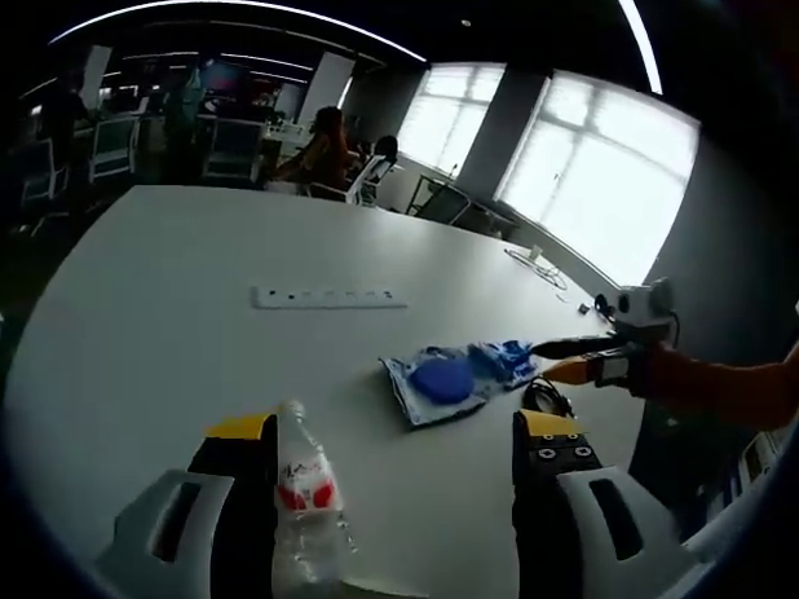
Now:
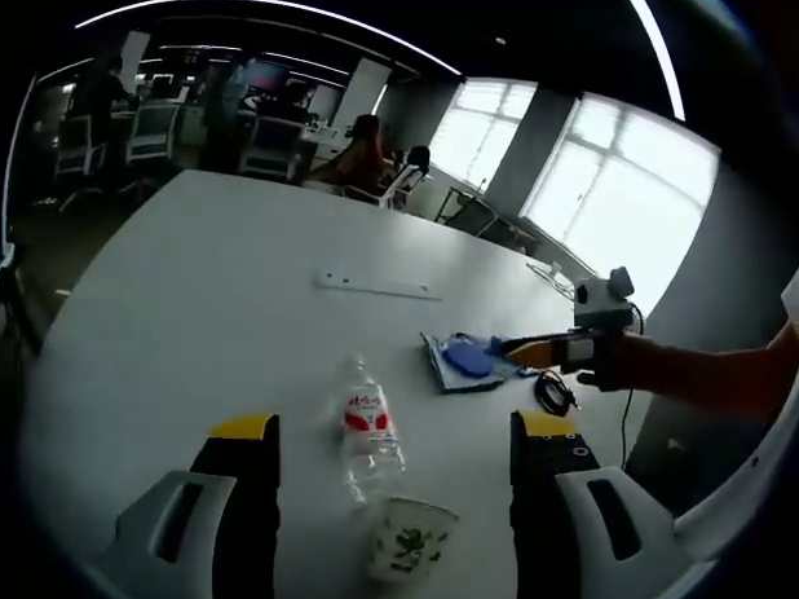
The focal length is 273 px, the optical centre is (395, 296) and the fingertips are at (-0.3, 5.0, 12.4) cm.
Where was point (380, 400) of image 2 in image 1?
[321, 465]
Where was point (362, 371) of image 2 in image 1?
[301, 426]
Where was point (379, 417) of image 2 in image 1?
[319, 490]
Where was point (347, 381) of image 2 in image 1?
[285, 434]
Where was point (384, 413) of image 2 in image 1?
[327, 481]
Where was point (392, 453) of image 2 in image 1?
[337, 531]
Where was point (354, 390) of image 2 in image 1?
[289, 453]
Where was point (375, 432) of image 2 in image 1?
[314, 511]
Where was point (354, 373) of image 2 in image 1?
[292, 427]
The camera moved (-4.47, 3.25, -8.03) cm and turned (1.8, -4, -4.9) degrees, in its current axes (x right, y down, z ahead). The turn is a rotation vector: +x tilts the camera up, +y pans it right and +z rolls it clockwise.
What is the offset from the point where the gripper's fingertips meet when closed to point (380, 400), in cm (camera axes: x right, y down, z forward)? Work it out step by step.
Same point in image 1: (321, 465)
Lens distortion: too large to triangulate
Depth ≈ 26.8 cm
Right of the camera ≈ -1.5 cm
Down from the camera ≈ 10.7 cm
Offset = (right, down, depth) − fingertips = (-1.5, 10.7, 26.8) − (-0.3, 5.0, 12.4) = (-1.2, 5.7, 14.4) cm
Is that point where the fingertips would close? no
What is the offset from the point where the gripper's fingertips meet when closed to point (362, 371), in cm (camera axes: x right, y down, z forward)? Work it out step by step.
Same point in image 1: (301, 426)
Lens distortion: too large to triangulate
Depth ≈ 30.6 cm
Right of the camera ≈ -3.8 cm
Down from the camera ≈ 8.7 cm
Offset = (right, down, depth) − fingertips = (-3.8, 8.7, 30.6) − (-0.3, 5.0, 12.4) = (-3.5, 3.7, 18.2) cm
Is that point where the fingertips would close? no
